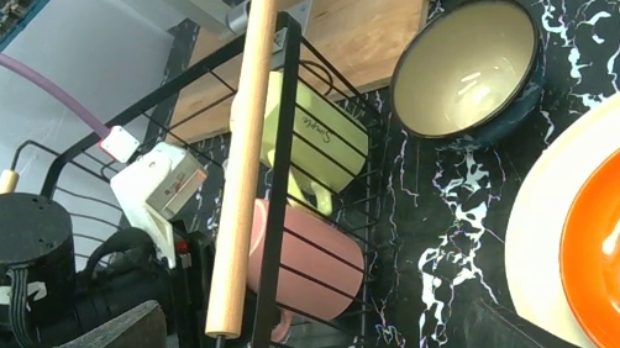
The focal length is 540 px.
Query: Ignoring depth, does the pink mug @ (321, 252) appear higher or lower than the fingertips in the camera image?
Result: Higher.
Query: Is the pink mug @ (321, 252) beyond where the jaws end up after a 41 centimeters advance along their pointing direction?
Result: No.
